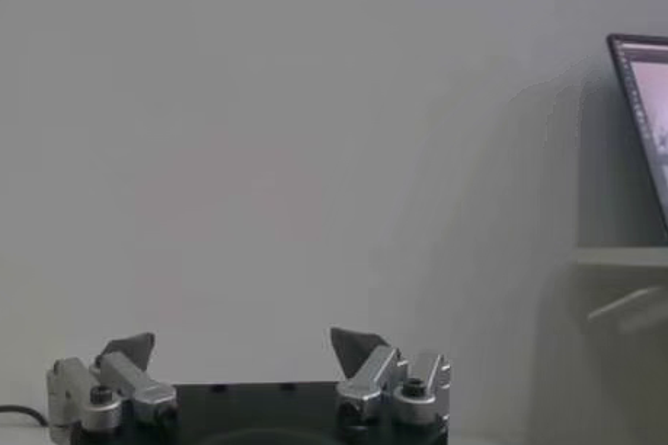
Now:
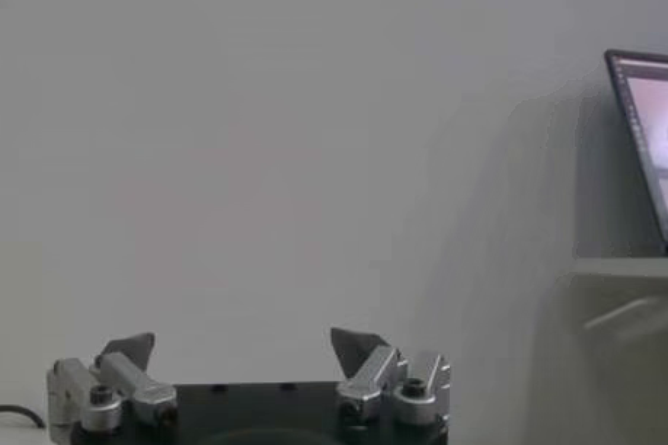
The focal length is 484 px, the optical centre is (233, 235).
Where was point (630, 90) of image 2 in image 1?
[634, 75]
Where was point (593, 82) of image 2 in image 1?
[595, 67]
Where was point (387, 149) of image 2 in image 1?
[386, 141]
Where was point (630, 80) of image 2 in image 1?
[634, 64]
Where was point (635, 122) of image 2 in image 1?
[638, 108]
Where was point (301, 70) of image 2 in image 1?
[297, 63]
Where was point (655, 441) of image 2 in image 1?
[660, 430]
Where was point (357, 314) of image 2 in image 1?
[357, 309]
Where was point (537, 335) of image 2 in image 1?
[540, 326]
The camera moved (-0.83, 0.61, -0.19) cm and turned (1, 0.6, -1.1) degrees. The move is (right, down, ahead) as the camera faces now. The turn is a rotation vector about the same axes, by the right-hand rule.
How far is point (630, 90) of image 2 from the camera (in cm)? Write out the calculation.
Same point in image 1: (634, 75)
Lens distortion: small
With the camera's turn undone = (634, 75) rotated by (-1, -0.6, 1.1) degrees = (626, 93)
Shift in x = 626 - 630 = -4 px, too small to triangulate
Depth ≈ 57.9 cm
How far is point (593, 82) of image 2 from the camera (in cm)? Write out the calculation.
Same point in image 1: (595, 67)
Lens distortion: small
With the camera's turn undone = (595, 67) rotated by (-1, -0.6, 1.1) degrees = (588, 84)
Shift in x = 588 - 593 = -5 px, too small to triangulate
Depth ≈ 61.6 cm
